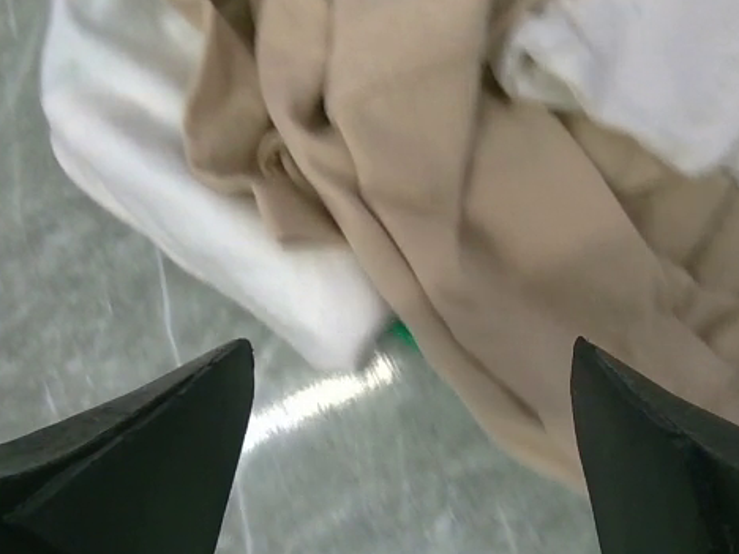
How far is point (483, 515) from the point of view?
26.6 cm

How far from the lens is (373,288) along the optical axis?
208mm

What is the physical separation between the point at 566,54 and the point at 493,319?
93 millimetres

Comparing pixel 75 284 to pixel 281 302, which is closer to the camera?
pixel 281 302

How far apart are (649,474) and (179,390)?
0.080 metres

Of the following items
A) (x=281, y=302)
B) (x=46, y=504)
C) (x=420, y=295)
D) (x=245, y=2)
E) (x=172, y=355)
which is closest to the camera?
(x=46, y=504)

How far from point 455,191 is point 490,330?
0.048 m

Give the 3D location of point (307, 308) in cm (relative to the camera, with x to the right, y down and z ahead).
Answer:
(-2.1, 1.1, 21.5)

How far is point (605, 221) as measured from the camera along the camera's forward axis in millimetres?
205

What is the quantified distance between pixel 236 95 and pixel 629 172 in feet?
0.509

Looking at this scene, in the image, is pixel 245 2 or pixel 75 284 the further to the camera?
pixel 75 284

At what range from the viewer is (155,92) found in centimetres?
25.5

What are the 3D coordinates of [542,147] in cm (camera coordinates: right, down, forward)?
(6.0, -4.5, 20.9)

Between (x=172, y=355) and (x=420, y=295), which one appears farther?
(x=172, y=355)

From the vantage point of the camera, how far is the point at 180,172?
0.773ft

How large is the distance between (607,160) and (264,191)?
11.8 centimetres

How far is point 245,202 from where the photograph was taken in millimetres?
226

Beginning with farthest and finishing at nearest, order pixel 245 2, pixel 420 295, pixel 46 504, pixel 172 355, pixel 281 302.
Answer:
pixel 172 355, pixel 245 2, pixel 281 302, pixel 420 295, pixel 46 504

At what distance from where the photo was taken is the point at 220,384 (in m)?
0.130

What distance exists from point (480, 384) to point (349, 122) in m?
0.094

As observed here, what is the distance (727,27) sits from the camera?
202mm

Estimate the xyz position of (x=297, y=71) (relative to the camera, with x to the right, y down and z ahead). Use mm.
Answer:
(-25, -73, 225)

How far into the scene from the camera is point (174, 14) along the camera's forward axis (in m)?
0.260
